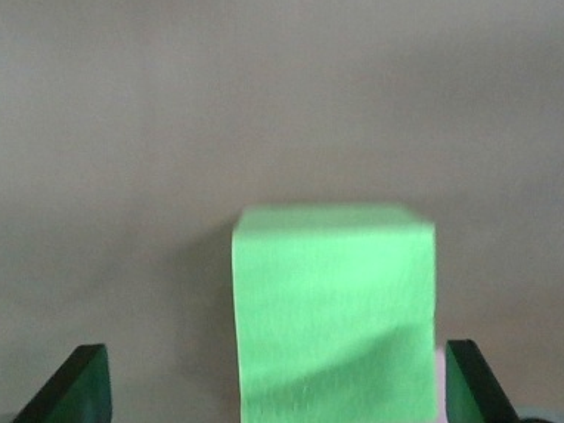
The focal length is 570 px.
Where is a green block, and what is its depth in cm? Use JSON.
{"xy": [332, 280], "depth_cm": 16.5}
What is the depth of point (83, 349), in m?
0.142
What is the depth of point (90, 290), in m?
0.224
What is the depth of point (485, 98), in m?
0.225
